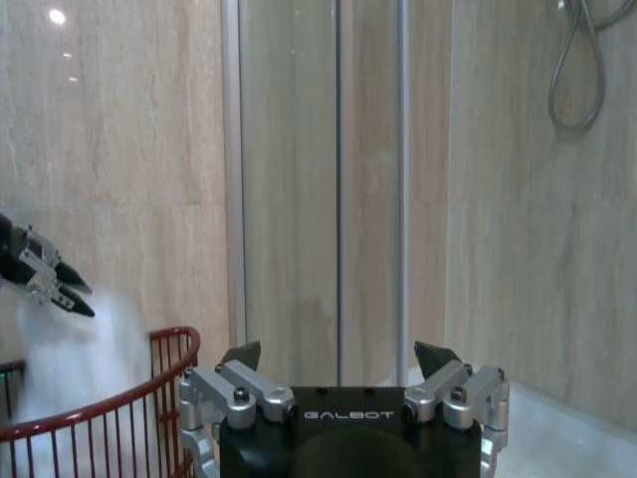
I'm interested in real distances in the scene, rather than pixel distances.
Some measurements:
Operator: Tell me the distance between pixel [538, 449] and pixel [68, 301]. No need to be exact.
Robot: 43 inches.
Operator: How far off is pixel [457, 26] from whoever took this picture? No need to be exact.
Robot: 44 inches.
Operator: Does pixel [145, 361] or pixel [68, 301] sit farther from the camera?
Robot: Pixel [145, 361].
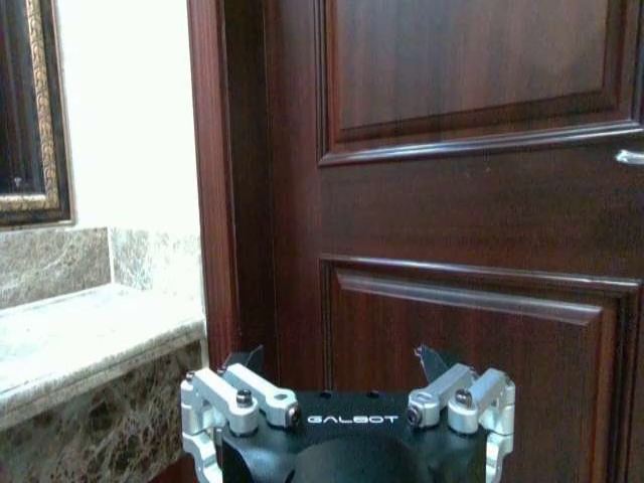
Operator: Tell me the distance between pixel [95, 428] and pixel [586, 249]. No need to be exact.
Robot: 28 inches.
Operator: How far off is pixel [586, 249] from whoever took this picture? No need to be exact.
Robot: 16 inches.
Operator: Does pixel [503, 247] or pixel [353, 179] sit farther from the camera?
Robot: Pixel [353, 179].
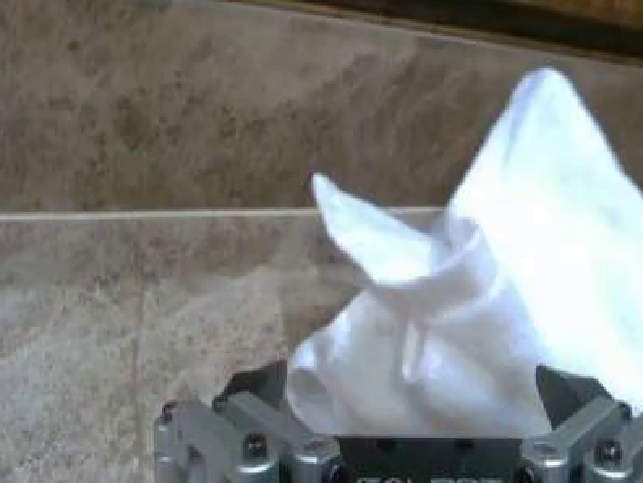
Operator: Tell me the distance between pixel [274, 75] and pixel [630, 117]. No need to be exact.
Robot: 13 inches.
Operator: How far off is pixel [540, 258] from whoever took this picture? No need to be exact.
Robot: 11 inches.
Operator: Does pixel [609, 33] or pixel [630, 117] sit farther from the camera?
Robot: Pixel [630, 117].
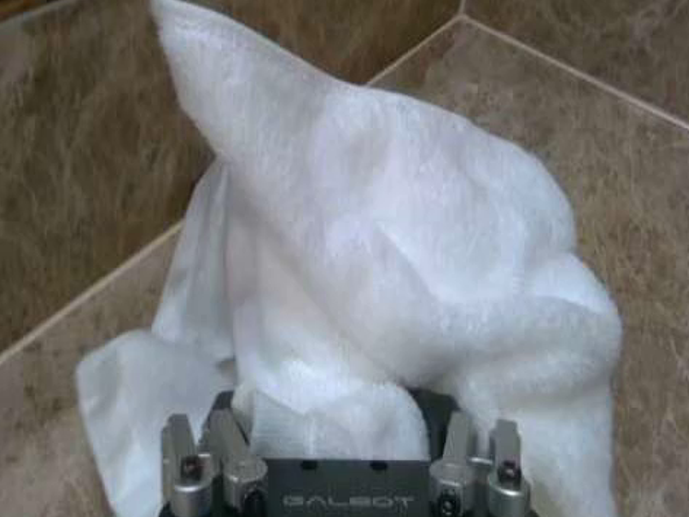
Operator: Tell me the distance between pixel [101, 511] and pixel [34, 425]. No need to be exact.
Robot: 2 inches.
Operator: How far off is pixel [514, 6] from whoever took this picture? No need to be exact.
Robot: 18 inches.
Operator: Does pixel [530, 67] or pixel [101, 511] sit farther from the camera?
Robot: Pixel [530, 67].
